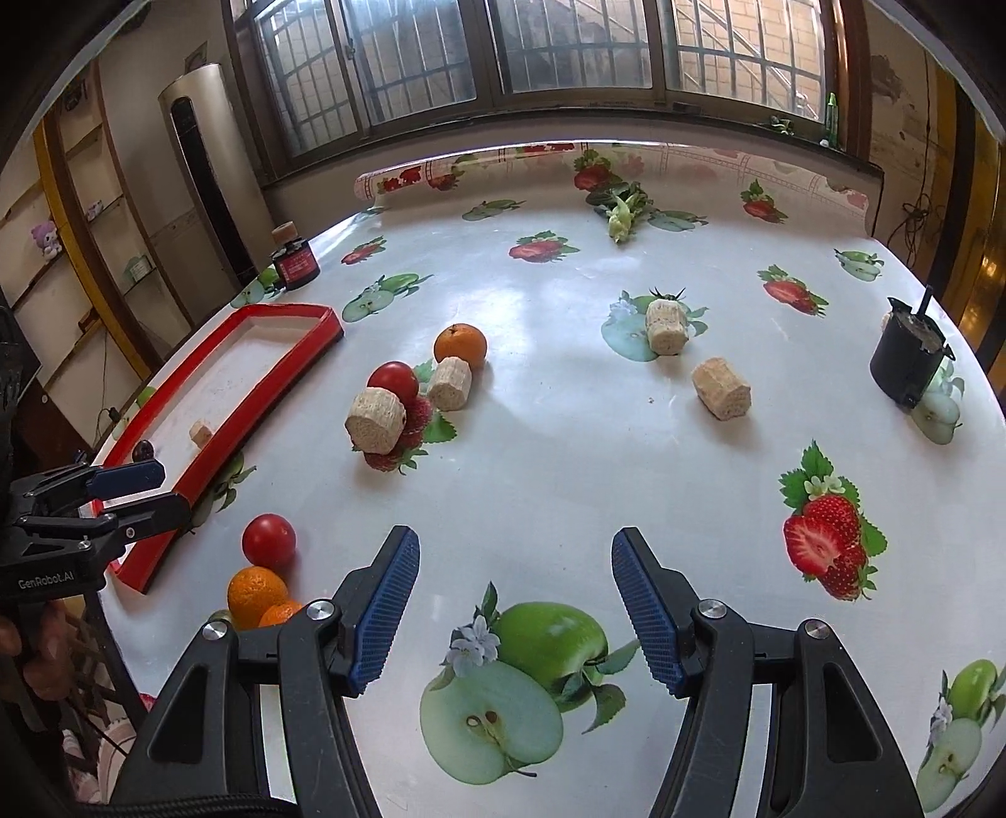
**Could you tell me the width of the pale cork-like chunk @ (452, 376) (centimetres)?**
2.5 centimeters.

**How far does the camera sit from the pale cork-like chunk @ (452, 376) (centimetres)?**
23.2 centimeters.

**How far is the green fruit @ (494, 722) from where the picture was taken (centimetres)?**
12.7 centimeters.

**dist the pale cork-like chunk @ (452, 376) to the beige chunk @ (375, 421) (centimetres)?**
5.4 centimeters.

**distance from camera to the beige chunk @ (375, 421) (centimetres)?**
20.9 centimeters.

**how far between the small orange @ (463, 341) and the green fruit @ (494, 722)
I need it in centimetres.**
21.6 centimeters.

